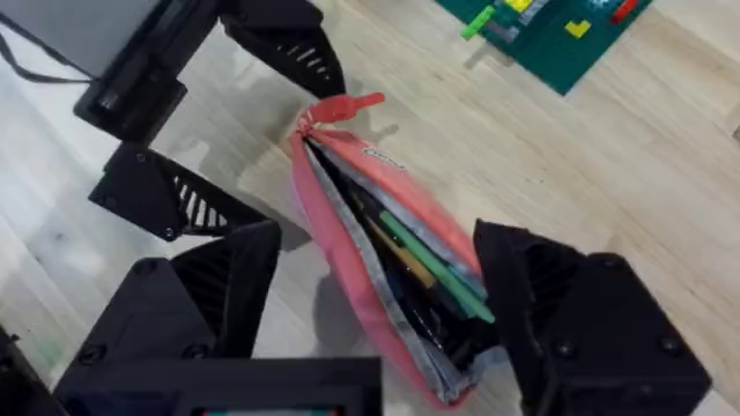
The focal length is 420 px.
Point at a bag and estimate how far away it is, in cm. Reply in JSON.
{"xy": [394, 243], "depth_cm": 30.9}
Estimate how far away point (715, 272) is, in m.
0.326
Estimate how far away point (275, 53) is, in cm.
27.8
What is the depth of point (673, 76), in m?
0.360
